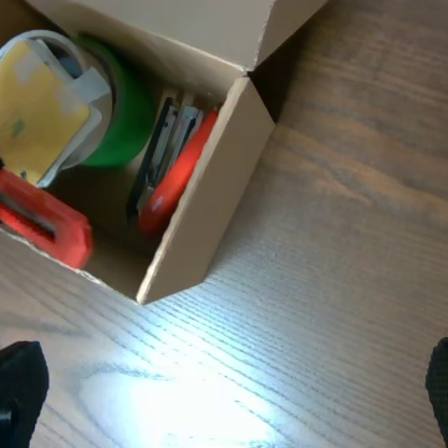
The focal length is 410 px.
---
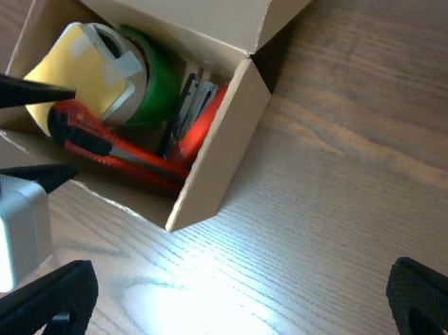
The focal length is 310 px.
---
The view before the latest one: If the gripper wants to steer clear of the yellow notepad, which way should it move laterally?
Right
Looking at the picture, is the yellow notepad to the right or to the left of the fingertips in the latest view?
Left
